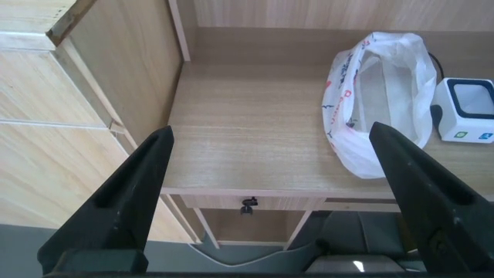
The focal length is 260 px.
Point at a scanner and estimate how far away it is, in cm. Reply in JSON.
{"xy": [467, 108], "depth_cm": 44.3}
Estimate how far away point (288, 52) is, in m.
0.612
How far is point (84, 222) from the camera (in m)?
0.075
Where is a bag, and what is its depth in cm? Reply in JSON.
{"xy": [383, 88], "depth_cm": 53.8}
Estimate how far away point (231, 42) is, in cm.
63.1
